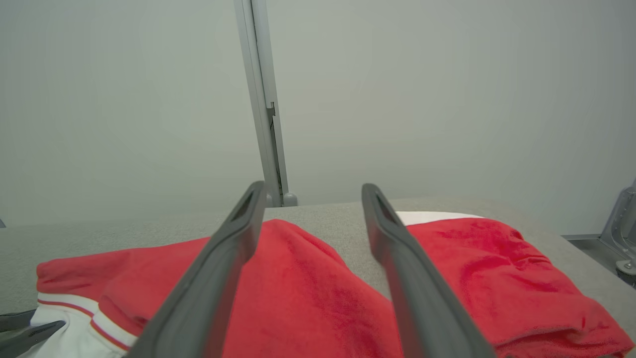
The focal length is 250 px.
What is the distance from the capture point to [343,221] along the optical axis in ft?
1.177

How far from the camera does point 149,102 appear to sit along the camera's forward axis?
1.981 feet

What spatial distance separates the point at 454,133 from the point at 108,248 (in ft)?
2.417

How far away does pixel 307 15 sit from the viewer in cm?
52.8

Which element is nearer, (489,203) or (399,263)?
(399,263)

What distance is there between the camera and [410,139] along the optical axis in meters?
0.630

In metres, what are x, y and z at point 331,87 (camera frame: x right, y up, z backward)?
(0.034, 0.214, -0.584)

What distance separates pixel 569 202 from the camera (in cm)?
67.7

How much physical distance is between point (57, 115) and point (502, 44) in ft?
3.695

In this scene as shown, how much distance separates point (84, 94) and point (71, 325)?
2.069ft

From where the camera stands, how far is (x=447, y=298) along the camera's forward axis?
0.198 ft

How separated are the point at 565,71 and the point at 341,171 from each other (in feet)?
1.929

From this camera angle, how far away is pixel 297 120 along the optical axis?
0.619m

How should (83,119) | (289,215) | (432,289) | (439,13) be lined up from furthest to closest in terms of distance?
(83,119)
(439,13)
(289,215)
(432,289)

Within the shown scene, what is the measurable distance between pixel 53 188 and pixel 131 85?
1.461 ft

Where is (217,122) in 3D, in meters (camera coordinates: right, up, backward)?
(-0.256, 0.138, -0.621)

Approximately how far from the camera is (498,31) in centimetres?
52.6

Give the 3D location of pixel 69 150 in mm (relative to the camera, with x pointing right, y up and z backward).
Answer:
(-696, 73, -654)

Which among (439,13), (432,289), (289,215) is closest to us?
(432,289)

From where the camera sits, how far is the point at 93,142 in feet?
2.116

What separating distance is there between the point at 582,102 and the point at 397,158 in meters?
0.474

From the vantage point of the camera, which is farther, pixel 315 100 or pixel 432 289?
pixel 315 100

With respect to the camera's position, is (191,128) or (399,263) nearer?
(399,263)
